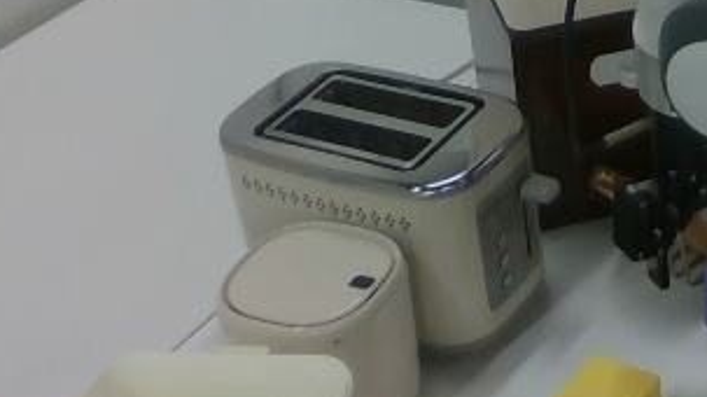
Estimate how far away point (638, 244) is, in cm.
103.4
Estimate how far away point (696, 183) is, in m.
1.032
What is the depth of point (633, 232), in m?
1.025
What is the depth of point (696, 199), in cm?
103.1
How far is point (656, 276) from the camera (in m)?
1.072
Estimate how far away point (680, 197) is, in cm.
103.3
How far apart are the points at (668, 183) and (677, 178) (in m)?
0.008
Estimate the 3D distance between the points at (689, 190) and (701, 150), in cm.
5.4
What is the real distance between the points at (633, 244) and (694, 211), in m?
0.051
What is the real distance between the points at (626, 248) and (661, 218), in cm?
3.4
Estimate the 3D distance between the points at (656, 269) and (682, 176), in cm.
8.6
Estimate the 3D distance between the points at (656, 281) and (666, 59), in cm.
29.2
